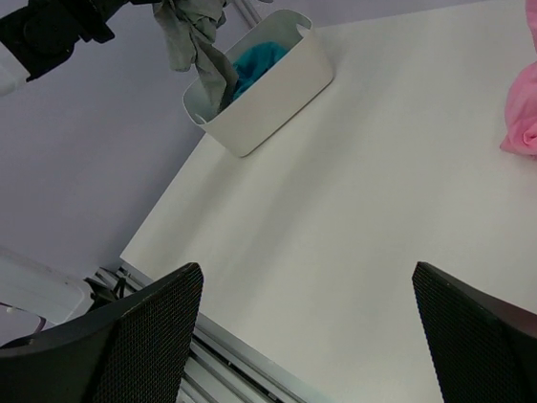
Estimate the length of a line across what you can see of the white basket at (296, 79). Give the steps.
Real span ≈ 26.8 cm
Opposite edges: (206, 132), (315, 35)
Apparent span = sqrt((315 - 206)^2 + (132 - 35)^2) = 146 px
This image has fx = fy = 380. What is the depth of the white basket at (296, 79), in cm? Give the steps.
Distance from the camera = focal length * real span / apparent span = 380 * 26.8 / 146 = 69.8 cm
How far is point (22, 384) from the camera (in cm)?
5.7
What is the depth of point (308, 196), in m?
0.628
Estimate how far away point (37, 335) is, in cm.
7.8
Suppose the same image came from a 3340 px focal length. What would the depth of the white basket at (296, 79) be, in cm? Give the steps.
Distance from the camera = focal length * real span / apparent span = 3340 * 26.8 / 146 = 613.1 cm
